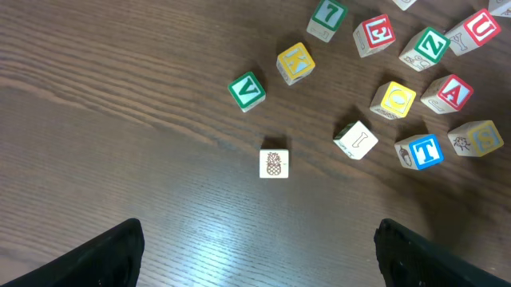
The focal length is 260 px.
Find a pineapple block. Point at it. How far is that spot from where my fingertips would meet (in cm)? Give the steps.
Where the fingertips would meet: at (254, 235), depth ≈ 9.5 cm
Pineapple block: at (274, 158), depth ≈ 27.2 cm
Ahead = object depth − fingertip depth = 27.2 − 9.5 = 17.7 cm
Right of the fingertips ≈ 1.8 cm
Down from the fingertips ≈ -1.9 cm
Total distance = √(ahead² + right² + down²) = √(17.7² + 1.8² + (-1.9)²) = 17.9 cm
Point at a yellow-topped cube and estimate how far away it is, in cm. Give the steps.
Pixel: (295, 63)
Edges: (286, 50), (303, 77)
Apparent span = √((303 − 286)² + (77 − 50)²) = 32 px
Actual span ≈ 3.3 cm
Depth = focal length × actual span ÷ apparent span = 260 × 3.3 ÷ 32 = 26.8 cm
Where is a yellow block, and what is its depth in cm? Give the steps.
Pixel: (400, 96)
Edges: (385, 93), (411, 106)
Apparent span = √((411 − 385)² + (106 − 93)²) = 29 px
Actual span ≈ 3.0 cm
Depth = focal length × actual span ÷ apparent span = 260 × 3.0 ÷ 29 = 26.9 cm
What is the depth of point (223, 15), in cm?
30.3
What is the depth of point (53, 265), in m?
0.063
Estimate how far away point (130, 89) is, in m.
0.305
